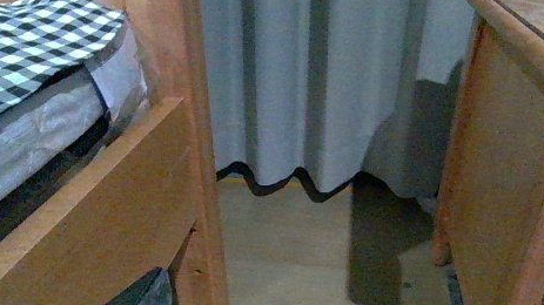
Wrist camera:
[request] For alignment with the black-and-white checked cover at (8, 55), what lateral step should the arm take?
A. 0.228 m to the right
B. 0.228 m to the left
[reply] B
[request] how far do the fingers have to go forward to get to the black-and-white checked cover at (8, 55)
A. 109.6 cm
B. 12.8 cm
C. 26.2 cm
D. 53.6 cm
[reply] C
